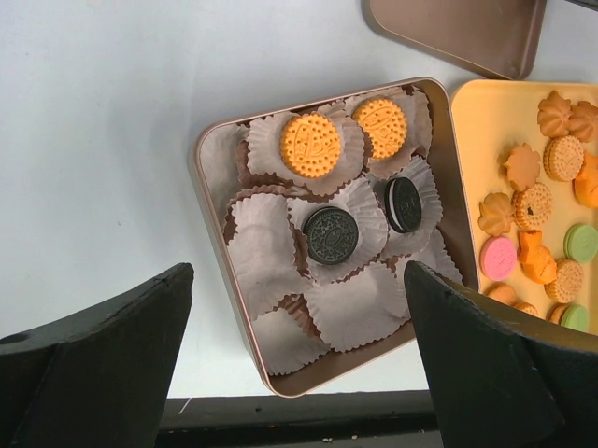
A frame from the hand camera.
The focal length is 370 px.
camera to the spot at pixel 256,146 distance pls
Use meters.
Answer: 0.254
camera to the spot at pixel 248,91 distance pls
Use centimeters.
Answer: 26.5
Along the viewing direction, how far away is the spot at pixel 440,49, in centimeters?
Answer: 31.8
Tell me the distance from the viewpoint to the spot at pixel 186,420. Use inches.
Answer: 11.2
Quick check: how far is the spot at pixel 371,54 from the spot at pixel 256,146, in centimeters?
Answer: 13.0
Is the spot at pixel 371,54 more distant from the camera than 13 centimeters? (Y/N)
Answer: Y.
